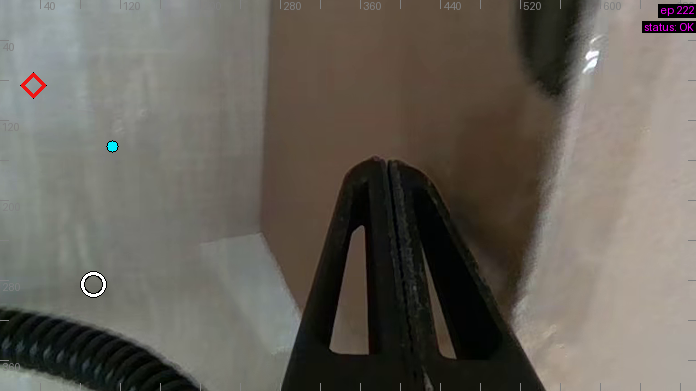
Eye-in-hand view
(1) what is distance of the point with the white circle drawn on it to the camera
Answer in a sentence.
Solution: The depth of the point with the white circle drawn on it is 28 centimetres.
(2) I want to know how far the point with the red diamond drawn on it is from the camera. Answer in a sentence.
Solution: The z-distance from the camera to the point with the red diamond drawn on it is 22 centimetres.
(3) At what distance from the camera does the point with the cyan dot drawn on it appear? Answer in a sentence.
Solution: The distance from the camera to the point with the cyan dot drawn on it is 25 centimetres.
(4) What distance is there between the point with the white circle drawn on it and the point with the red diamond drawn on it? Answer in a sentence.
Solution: Straight-line distance, the point with the white circle drawn on it to the point with the red diamond drawn on it: 10 centimetres.
